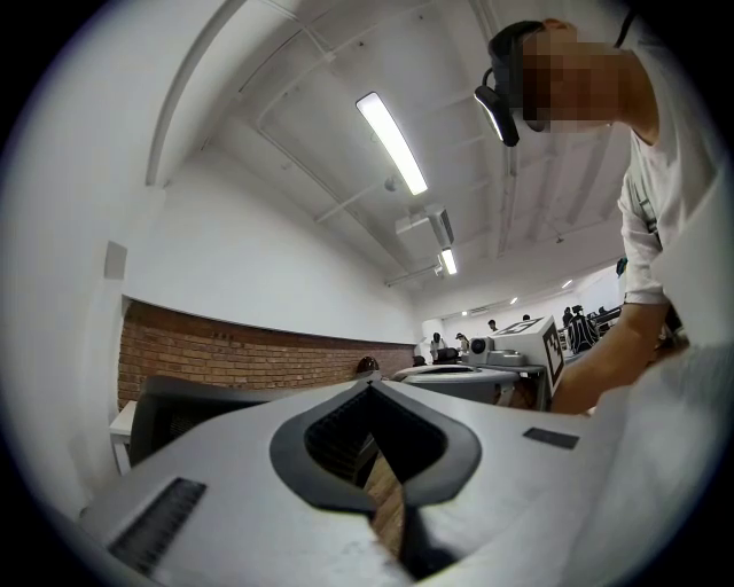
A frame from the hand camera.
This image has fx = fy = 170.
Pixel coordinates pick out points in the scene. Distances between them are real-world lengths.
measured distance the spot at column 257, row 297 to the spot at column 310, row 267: 89 centimetres
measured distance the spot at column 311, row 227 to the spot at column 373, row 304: 188 centimetres
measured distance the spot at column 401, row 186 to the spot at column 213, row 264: 270 centimetres
